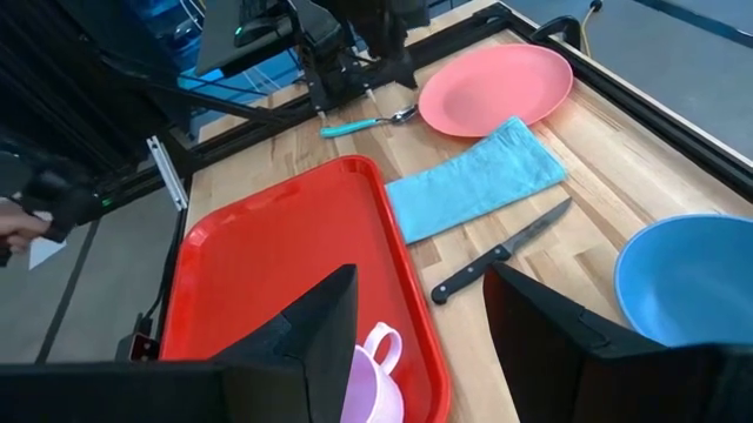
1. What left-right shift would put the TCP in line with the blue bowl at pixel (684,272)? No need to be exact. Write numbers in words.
Twenty-seven centimetres right.
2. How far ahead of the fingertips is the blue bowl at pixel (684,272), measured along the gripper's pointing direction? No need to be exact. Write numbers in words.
Twenty-two centimetres.
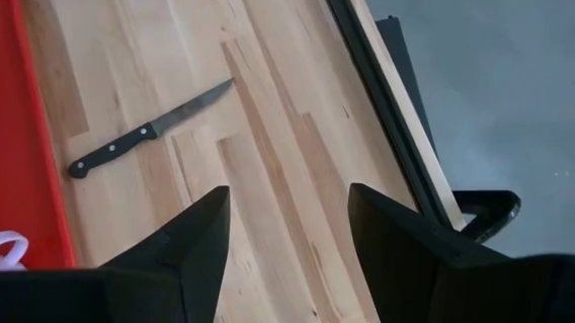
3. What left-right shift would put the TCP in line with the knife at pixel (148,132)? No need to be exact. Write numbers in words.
Thirteen centimetres left.
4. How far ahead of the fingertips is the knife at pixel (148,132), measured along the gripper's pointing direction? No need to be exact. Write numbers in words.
Twenty-five centimetres.
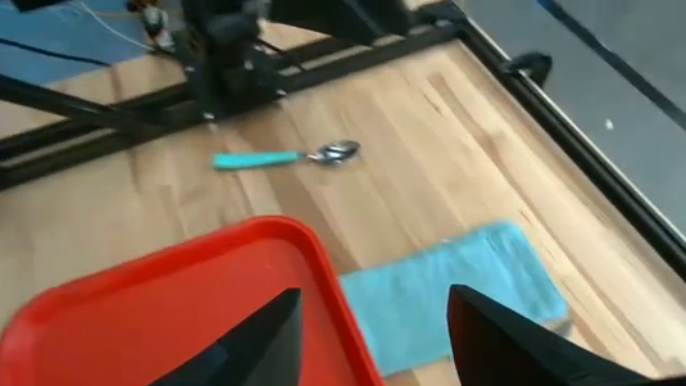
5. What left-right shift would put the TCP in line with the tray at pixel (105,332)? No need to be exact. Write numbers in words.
Twenty-six centimetres left.
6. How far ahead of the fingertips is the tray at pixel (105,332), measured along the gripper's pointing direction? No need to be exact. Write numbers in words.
Twenty-eight centimetres.
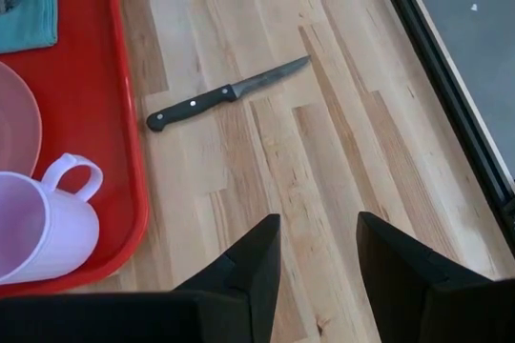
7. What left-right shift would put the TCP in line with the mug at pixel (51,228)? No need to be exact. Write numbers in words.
Nineteen centimetres left.
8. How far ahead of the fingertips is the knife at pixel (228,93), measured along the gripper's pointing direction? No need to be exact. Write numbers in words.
Twenty-eight centimetres.
